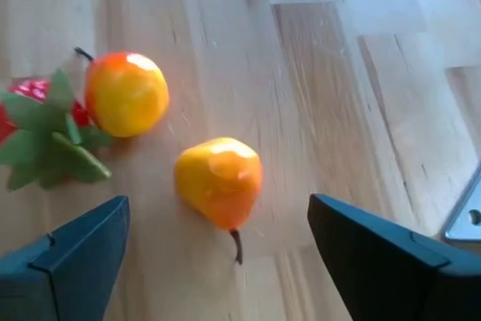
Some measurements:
Question: Would the round orange-yellow fruit at column 125, row 92 be left of centre in a horizontally flipped copy of this image?
Answer: no

Question: If the orange pear-shaped fruit at column 217, row 180 is going to bump into the round orange-yellow fruit at column 125, row 92 by moving sideways, it has to move which way in the picture, right or left?
Answer: left

Question: If the strawberry at column 32, row 130 slid straight away from the gripper, which way would it move across this image, right or left?
Answer: left

Question: Which side of the strawberry at column 32, row 130 needs a block so the orange pear-shaped fruit at column 217, row 180 can't slide sideways into it, right or left, from the camera's view?
Answer: right

